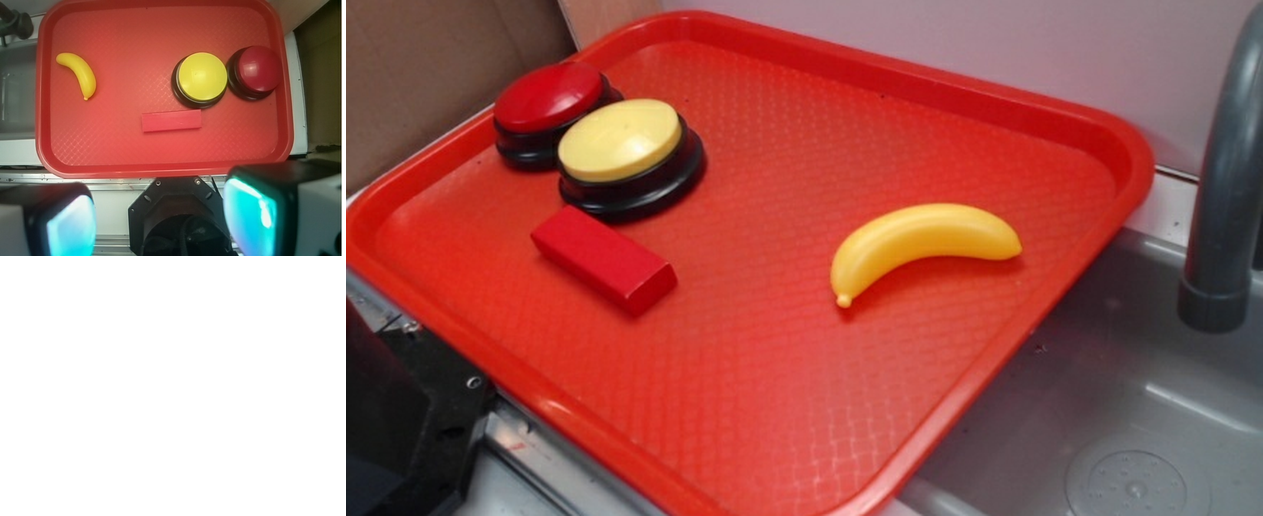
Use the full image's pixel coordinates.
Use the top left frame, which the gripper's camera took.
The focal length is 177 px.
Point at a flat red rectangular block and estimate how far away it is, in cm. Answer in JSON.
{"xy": [171, 120], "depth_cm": 28.7}
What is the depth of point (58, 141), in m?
0.294
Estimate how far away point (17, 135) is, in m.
0.322
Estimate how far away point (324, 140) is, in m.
0.280
